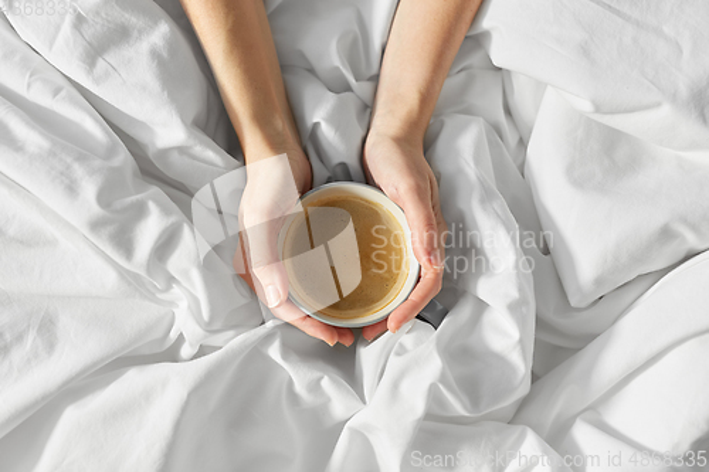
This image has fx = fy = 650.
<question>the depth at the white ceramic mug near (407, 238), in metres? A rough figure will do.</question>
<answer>0.50</answer>
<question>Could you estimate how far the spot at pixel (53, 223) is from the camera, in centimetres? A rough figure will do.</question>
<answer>47</answer>
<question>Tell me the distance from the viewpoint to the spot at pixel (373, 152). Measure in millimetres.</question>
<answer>509</answer>
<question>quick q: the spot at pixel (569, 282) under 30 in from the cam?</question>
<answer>yes</answer>
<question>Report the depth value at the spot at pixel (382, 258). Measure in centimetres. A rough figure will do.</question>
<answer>51</answer>
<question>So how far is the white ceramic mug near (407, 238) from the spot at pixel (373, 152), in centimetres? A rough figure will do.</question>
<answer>7</answer>
